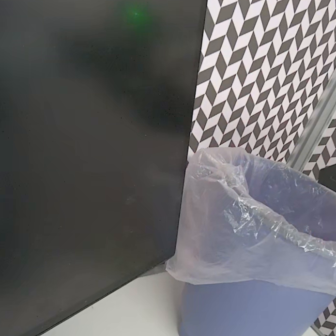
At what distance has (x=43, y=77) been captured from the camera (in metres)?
0.186

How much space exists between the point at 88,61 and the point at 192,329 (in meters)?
0.392

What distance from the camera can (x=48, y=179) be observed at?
8.04 inches

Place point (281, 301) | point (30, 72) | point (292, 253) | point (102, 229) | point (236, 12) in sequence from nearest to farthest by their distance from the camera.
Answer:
point (30, 72), point (102, 229), point (292, 253), point (281, 301), point (236, 12)

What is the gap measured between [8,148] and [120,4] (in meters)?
0.104

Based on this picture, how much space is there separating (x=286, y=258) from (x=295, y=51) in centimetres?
41.8

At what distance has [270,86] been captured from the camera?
0.641 m

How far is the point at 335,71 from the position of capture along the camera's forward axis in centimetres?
73.3

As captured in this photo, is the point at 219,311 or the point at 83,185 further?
the point at 219,311

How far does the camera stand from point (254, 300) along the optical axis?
1.287 ft

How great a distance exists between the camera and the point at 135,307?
0.536 metres

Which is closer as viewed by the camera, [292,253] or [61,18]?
[61,18]

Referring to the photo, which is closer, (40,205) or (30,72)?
(30,72)

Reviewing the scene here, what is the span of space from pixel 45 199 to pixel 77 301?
9.9 cm

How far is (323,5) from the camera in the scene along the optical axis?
1.997 feet

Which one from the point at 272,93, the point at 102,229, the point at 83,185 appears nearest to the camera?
the point at 83,185

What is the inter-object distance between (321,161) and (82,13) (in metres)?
0.720

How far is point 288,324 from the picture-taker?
0.412 m

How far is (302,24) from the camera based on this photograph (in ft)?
1.982

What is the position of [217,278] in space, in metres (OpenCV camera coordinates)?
(0.064, 0.134, 0.396)

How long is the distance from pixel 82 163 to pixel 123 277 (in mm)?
133

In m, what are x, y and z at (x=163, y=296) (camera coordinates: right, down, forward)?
(-0.006, 0.229, 0.583)

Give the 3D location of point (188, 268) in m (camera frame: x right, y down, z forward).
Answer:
(0.028, 0.126, 0.411)
